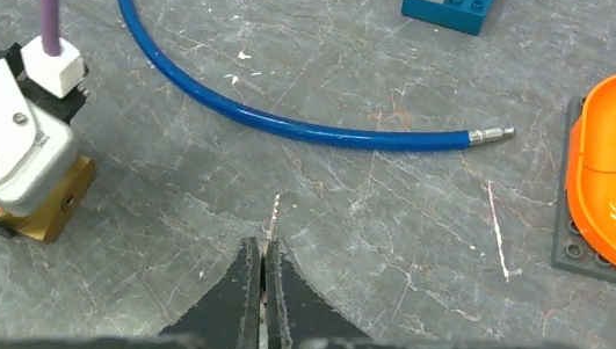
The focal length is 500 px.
(1) Determine whether the spot at pixel (60,146) is located at a distance greater than 10 cm from the camera. Return a boolean.
Solution: true
(2) Which is closest to the camera between the spot at pixel (226,238) and the spot at pixel (118,111)? Answer in a sentence.
Solution: The spot at pixel (226,238) is nearer.
(3) Where along the depth axis is the spot at pixel (71,81), counting from the camera? Tell me briefly.
Solution: Depth: 20.3 cm.
(4) The spot at pixel (71,81) and the spot at pixel (117,107): distance? Tell me briefly.
Solution: Looks like 19.2 cm.
(5) distance from camera to the spot at pixel (321,194)? Answer in a sentence.
Solution: That's 34.1 cm.
(6) I want the one farther from the camera, the spot at pixel (367,321) or the spot at pixel (117,107). Answer in a sentence.
Solution: That would be the spot at pixel (117,107).
